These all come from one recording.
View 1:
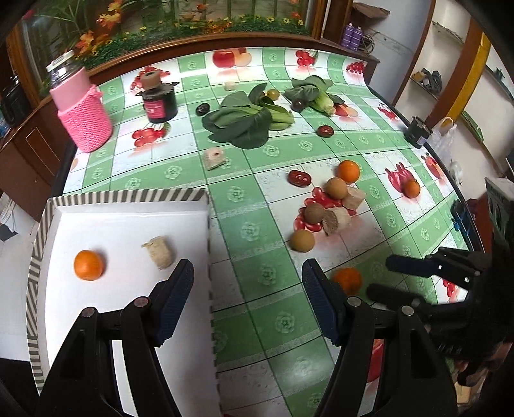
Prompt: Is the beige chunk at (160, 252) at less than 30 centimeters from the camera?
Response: Yes.

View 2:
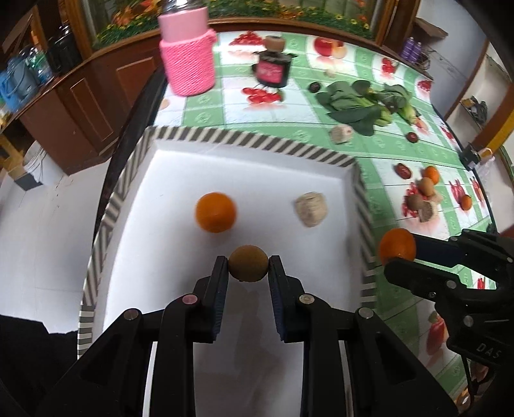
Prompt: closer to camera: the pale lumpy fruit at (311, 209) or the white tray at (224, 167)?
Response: The pale lumpy fruit.

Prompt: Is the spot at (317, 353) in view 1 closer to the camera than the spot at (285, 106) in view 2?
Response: Yes.

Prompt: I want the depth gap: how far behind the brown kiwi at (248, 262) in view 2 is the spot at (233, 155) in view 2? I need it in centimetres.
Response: 9.0 centimeters.

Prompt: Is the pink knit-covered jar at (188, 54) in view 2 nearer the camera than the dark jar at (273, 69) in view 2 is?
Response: Yes.

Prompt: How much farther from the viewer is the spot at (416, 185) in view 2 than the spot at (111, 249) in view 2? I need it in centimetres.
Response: 7.8 centimeters.

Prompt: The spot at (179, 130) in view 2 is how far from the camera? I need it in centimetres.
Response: 17.7 centimeters.

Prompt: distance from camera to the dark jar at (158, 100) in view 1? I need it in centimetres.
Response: 25.6 centimeters.

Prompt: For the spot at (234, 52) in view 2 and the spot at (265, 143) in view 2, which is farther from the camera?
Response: The spot at (234, 52) in view 2.

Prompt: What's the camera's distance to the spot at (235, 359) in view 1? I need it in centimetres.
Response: 14.4 centimeters.

